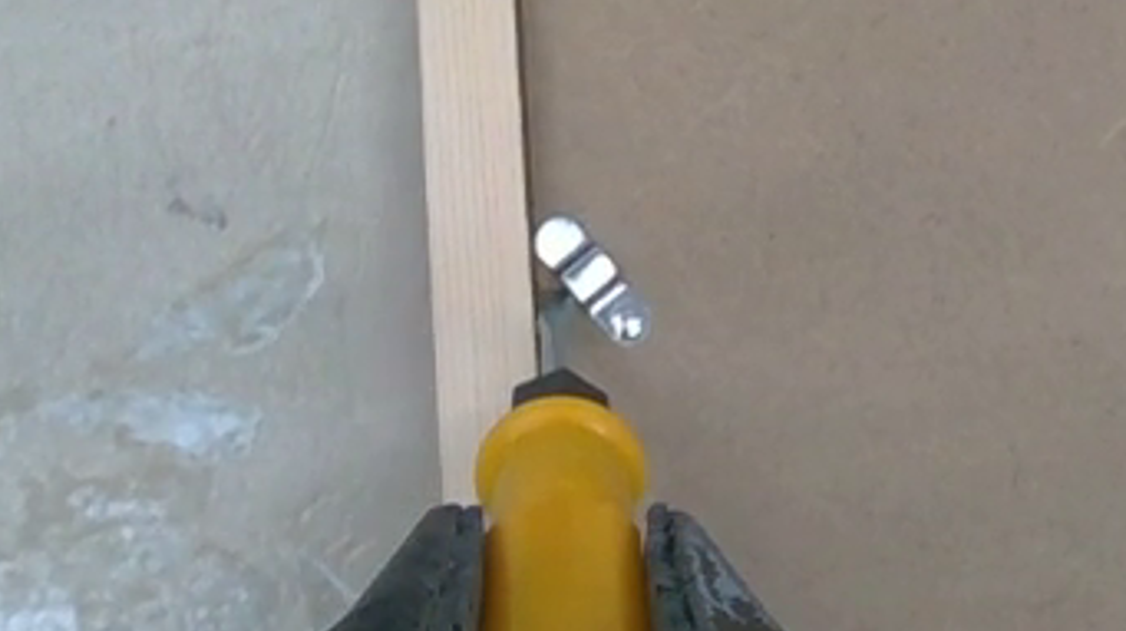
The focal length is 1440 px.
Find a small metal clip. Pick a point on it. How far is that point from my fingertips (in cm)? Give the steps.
Where the fingertips would meet: pixel (573, 555), depth ~ 14.8 cm
Small metal clip: pixel (579, 265), depth ~ 22.8 cm
Ahead = object depth - fingertip depth = 22.8 - 14.8 = 8.0 cm
Right of the fingertips ~ 0.0 cm
Down from the fingertips ~ -3.2 cm
Distance = sqrt(ahead**2 + right**2 + down**2) = sqrt(8.0**2 + 0.0**2 + (-3.2)**2) = 8.6 cm
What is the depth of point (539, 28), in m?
0.237
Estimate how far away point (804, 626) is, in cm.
21.7
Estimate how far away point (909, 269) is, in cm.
22.9
